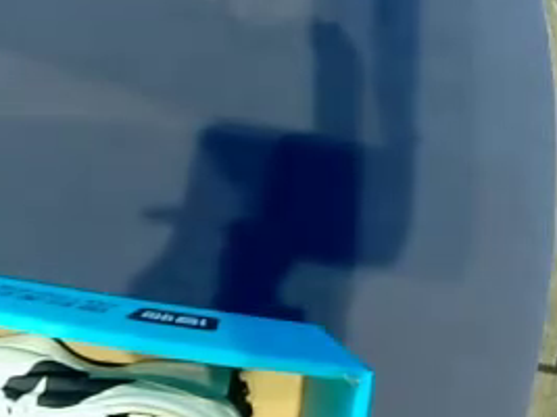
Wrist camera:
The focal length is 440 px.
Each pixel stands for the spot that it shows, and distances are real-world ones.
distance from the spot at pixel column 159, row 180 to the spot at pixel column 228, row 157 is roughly 5.9 centimetres
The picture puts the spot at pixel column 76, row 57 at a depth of 35.7 centimetres.
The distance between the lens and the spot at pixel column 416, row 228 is 36.8 centimetres.
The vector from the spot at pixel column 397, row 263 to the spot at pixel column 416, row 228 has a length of 3.5 centimetres.
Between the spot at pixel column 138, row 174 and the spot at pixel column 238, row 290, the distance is 12.6 centimetres.
